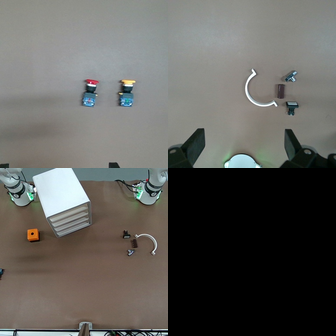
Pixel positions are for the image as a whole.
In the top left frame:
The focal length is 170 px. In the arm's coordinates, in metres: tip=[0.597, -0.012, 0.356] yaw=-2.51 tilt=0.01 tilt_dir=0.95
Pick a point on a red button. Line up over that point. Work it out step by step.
Red button: pixel (90, 93)
Spot straight below the gripper: (67, 110)
Gap right in the image ≈ 0.068 m
Gap up in the image ≈ 0.052 m
Image right, in the arm's axes = (cos(yaw), sin(yaw)) = (cos(-2.51), sin(-2.51)) = (-0.807, -0.590)
Image up, in the arm's axes = (-sin(yaw), cos(yaw)) = (0.590, -0.807)
Move = gap right · image right + gap up · image up = 0.068 · (-0.807, -0.590) + 0.052 · (0.590, -0.807) = (-0.024, -0.082) m
Target = tip + move = (0.597, -0.012) + (-0.024, -0.082) = (0.573, -0.094) m
Distance to move = √((-0.024)² + (-0.082)²) = 0.085 m
Lined up to begin with (within 0.02 m)? 0.085 ≥ 0.02, so no
